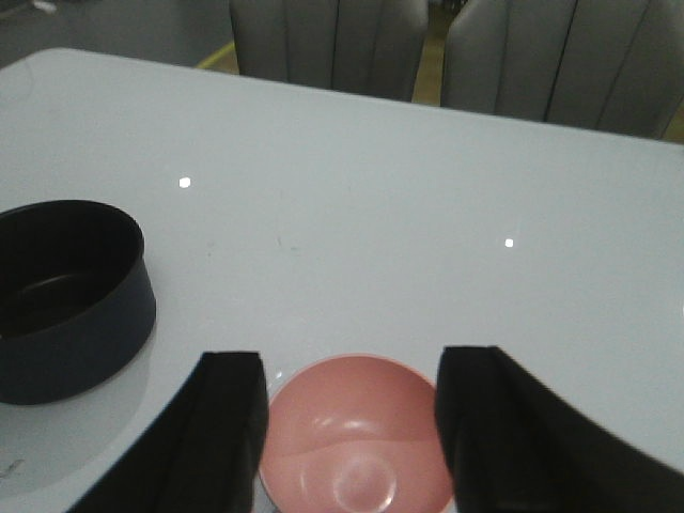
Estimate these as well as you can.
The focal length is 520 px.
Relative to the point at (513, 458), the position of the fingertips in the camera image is higher.
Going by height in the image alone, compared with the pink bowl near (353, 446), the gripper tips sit higher.
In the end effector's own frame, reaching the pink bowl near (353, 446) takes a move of 0 inches right, 8 inches down and 8 inches forward.
